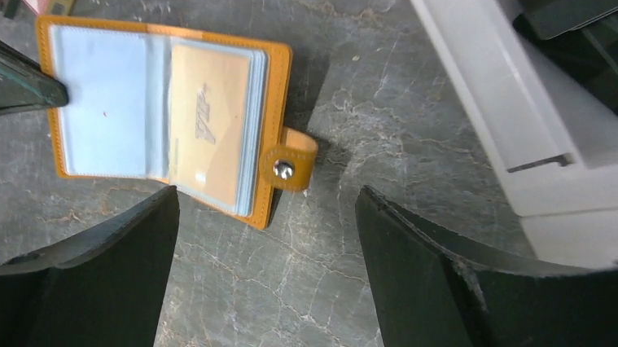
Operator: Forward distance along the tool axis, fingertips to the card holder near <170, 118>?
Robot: Estimated 2.8 inches.
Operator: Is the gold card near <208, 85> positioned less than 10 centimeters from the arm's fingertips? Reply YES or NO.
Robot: YES
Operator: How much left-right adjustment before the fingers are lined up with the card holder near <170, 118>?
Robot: Probably 2.4 inches to the left.
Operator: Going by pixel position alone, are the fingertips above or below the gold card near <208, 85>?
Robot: In the frame, the fingertips are below the gold card near <208, 85>.
